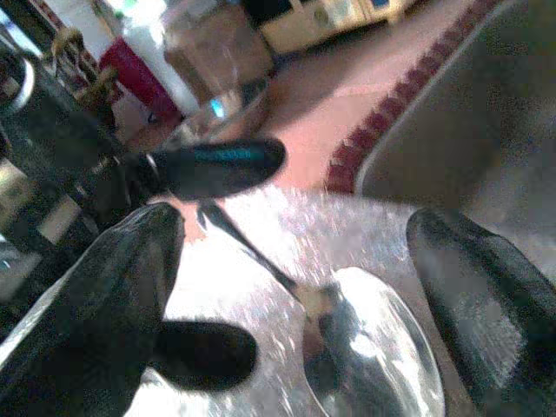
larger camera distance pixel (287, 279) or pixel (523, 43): Pixel (523, 43).
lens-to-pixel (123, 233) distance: 7.4 cm.
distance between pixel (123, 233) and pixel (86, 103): 57.3 cm.
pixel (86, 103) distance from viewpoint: 55.1 cm.
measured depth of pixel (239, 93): 43.3 cm.
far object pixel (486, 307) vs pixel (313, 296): Pixel (313, 296).
